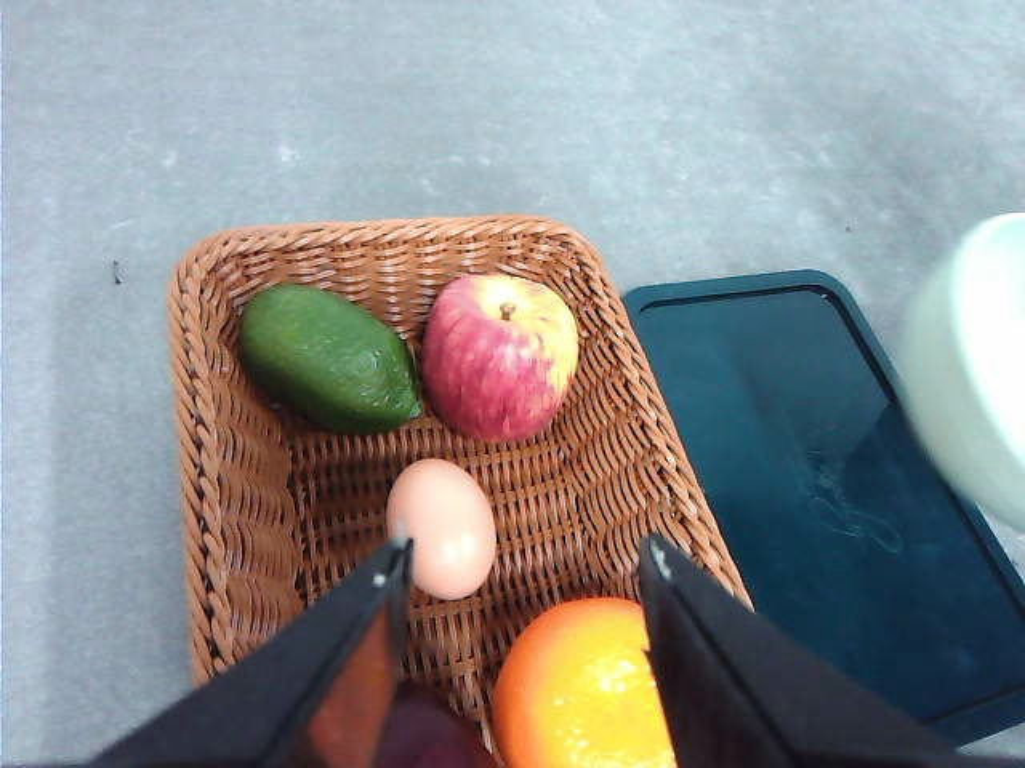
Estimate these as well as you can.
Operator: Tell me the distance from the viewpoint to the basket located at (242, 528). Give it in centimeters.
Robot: 27.4cm.
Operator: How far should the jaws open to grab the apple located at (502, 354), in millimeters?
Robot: 69mm.
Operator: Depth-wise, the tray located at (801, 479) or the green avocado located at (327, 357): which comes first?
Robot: The green avocado.
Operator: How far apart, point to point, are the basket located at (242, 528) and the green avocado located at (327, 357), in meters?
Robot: 0.075m.
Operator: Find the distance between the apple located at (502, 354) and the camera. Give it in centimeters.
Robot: 30.0cm.
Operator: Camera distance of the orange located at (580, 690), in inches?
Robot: 9.7in.
